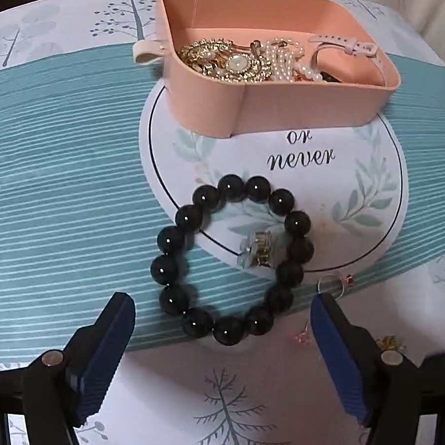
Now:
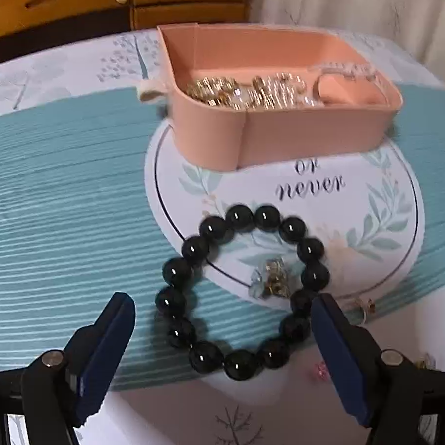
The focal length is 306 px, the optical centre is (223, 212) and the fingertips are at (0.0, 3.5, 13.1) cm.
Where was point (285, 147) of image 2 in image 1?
[279, 118]
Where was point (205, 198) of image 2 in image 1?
[198, 164]
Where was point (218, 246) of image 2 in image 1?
[210, 215]
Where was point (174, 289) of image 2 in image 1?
[168, 257]
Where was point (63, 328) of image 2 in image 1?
[62, 294]
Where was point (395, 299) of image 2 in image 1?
[372, 275]
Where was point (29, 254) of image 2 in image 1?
[24, 221]
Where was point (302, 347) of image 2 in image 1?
[284, 316]
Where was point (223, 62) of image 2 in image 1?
[222, 22]
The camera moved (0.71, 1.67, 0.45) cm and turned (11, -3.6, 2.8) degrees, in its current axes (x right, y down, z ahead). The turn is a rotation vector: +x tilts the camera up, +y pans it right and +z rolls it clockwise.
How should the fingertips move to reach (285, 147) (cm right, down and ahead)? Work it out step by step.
Same point in image 1: (279, 118)
Lens distortion: too large to triangulate
Estimated depth ≈ 20.3 cm
Right of the camera ≈ 4.3 cm
Down from the camera ≈ -4.4 cm
From the fingertips = (right, down, depth) - fingertips = (4.3, -4.4, 20.3) - (0.0, 3.5, 13.1) = (4.3, -7.9, 7.2) cm
Between the fingers? no
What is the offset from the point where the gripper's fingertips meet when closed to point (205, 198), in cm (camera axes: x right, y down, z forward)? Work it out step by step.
Same point in image 1: (198, 164)
Lens distortion: small
Corrected for the turn = (198, 164) rotated by (-11, 3.6, -2.8) degrees = (217, 224)
Disparity in y = 224 - 198 = 26 px
Pixels from centre = 224 - 212 = 12 px
Depth = (focal length × move down - pixels from centre × move ahead) / disparity = (306 × 1.67 - 12 × 0.45) / 26 = (511.02 - 5.4) / 26 = 505.62 / 26 = 19.4 cm
Right of the camera = (x - centre x) × depth / focal length = (205 - 223) × 19.4 / 306 = -1.1 cm
Down from the camera = (y - centre y) × depth / focal length = (198 - 212) × 19.4 / 306 = -0.9 cm
From the fingertips = (right, down, depth) - fingertips = (-1.1, -0.9, 19.4) - (0.0, 3.5, 13.1) = (-1.1, -4.4, 6.3) cm
Between the fingers? no
